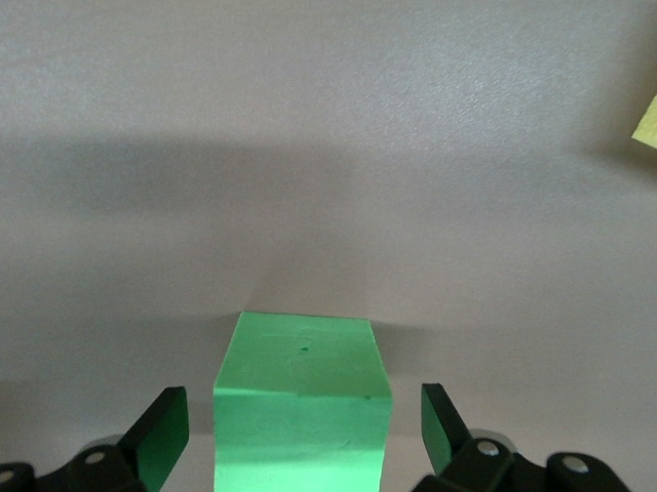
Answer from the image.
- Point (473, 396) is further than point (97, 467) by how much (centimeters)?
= 10.6
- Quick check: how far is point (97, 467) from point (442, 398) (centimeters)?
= 10.3
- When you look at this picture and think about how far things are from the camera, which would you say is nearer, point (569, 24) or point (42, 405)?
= point (569, 24)
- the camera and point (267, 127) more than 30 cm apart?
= No.
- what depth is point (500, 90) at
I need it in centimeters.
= 16.5
